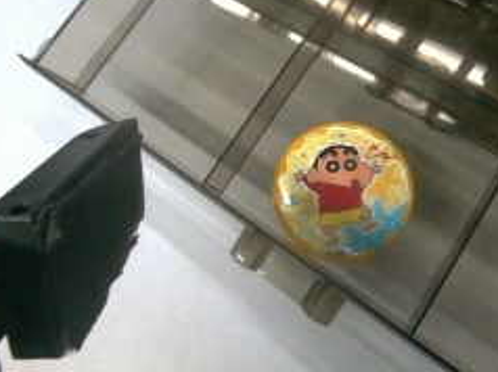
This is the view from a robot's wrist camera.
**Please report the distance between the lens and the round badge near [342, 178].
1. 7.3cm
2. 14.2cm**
2. 14.2cm

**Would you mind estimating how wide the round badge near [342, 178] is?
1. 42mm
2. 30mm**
1. 42mm

